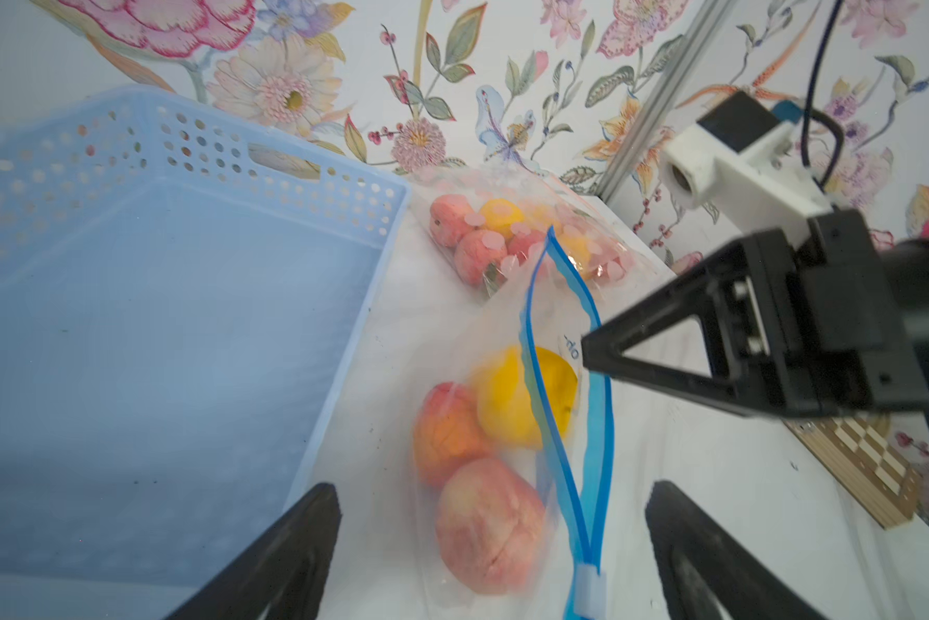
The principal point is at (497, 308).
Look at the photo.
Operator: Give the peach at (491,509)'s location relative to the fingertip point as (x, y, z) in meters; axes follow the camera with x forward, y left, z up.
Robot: [0.088, 0.002, -0.050]
